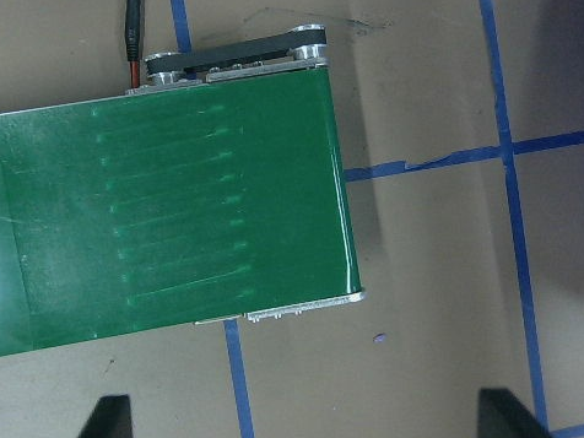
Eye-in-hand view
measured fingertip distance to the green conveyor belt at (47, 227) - 249 mm.
